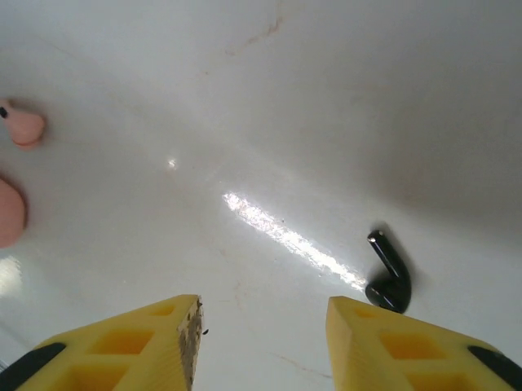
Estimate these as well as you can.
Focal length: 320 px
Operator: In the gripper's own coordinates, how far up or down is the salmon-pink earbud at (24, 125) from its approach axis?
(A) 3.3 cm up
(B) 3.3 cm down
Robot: (A)
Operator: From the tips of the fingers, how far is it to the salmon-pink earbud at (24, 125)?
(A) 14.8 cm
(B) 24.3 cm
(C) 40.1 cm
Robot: (A)
